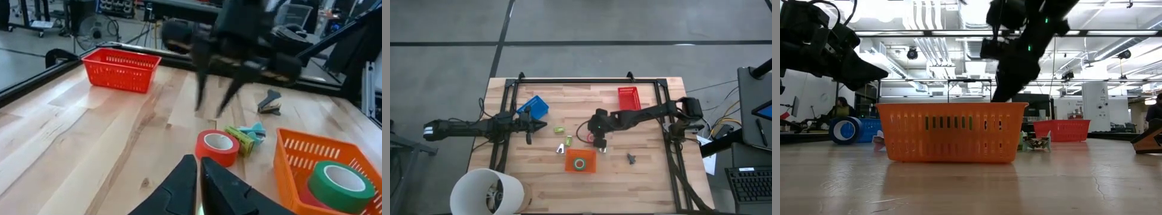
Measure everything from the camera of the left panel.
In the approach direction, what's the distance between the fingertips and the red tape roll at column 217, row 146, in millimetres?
213

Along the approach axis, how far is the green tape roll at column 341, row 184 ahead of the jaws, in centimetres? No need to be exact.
13

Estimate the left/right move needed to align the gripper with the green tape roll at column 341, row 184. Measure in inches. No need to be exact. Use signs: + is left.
-7

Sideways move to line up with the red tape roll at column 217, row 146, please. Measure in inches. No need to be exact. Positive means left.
-2

